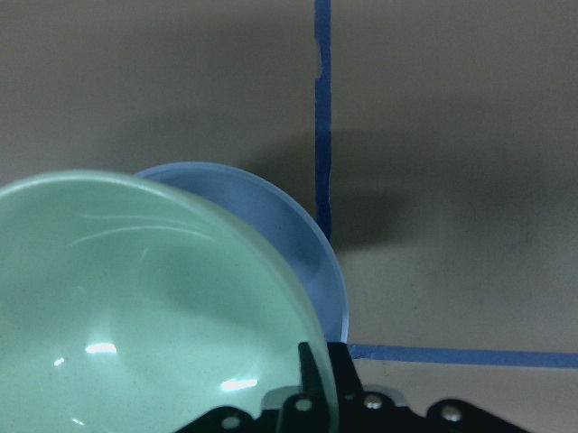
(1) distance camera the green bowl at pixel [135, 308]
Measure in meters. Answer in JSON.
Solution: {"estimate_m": 0.18}
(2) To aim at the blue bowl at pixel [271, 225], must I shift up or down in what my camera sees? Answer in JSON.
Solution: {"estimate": "up"}
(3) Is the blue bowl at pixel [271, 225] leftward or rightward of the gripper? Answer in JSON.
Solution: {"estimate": "left"}
